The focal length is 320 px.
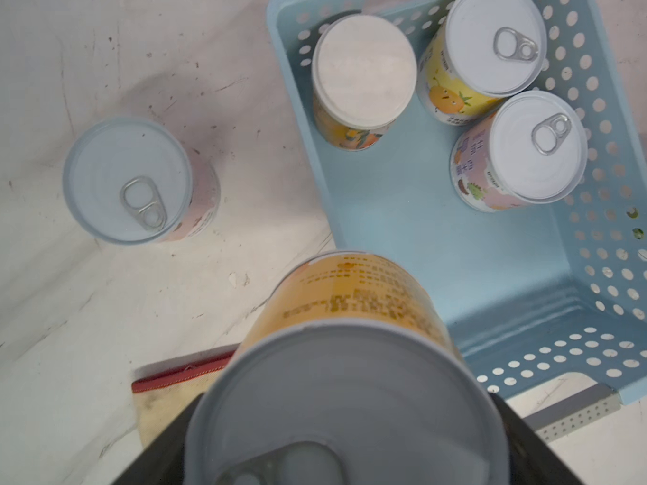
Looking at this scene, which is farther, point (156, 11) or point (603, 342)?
point (156, 11)

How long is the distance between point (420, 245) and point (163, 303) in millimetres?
215

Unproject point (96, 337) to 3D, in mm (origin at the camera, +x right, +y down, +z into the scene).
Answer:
(-174, 69, 269)

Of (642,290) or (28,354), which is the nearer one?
(642,290)

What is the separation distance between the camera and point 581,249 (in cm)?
25.5

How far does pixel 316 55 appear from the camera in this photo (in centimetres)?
19.1

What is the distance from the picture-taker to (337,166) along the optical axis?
0.27 m

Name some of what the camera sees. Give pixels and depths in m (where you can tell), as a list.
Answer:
- light blue basket [436, 245]: 0.272 m
- tilted orange-yellow can [348, 304]
- pink can [127, 181]: 0.208 m

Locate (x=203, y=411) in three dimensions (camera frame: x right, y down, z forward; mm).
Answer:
(-25, 34, 72)

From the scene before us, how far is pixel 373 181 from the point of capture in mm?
268

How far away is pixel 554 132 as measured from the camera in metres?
0.21

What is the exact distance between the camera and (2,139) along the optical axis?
0.26 meters

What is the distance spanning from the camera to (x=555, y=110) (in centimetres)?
21.1

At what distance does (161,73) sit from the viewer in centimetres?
26.4

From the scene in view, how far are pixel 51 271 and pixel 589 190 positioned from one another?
16.60 inches

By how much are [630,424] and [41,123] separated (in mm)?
566

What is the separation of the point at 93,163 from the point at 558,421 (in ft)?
1.07

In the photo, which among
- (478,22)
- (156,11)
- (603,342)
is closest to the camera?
(478,22)
